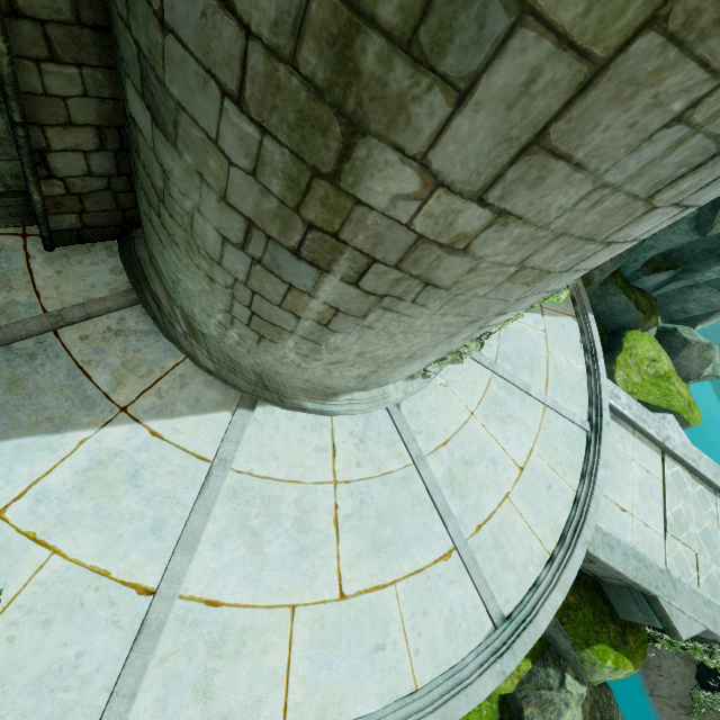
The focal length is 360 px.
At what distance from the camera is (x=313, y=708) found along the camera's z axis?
13.7 ft

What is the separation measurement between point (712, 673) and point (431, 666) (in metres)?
13.8

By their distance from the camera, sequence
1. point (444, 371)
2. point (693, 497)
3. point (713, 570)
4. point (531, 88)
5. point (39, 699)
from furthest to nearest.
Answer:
point (693, 497), point (713, 570), point (444, 371), point (39, 699), point (531, 88)

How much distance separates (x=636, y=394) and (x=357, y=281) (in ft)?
35.0

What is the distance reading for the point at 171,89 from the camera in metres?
2.36

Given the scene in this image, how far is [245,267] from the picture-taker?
10.7ft

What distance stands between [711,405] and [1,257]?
113 feet

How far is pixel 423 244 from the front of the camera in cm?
245

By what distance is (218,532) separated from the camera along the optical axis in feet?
14.4

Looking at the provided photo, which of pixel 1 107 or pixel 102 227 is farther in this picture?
pixel 102 227

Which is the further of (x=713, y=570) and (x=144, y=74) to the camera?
(x=713, y=570)

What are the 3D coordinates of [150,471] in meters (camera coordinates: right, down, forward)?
(-2.52, 1.35, 4.33)

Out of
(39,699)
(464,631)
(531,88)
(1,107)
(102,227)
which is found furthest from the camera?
(464,631)

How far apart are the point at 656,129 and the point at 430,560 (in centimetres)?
554

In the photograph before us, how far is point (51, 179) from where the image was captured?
12.8ft

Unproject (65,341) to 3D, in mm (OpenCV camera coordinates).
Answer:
(-3623, -229, 4434)

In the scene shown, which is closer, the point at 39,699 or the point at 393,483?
the point at 39,699

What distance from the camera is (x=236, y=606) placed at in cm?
422

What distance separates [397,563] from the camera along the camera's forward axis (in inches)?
204

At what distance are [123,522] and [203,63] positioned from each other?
4.42m

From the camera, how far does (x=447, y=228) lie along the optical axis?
7.60 feet

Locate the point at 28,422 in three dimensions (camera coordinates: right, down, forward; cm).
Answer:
(-370, 70, 402)

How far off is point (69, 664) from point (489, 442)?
629cm
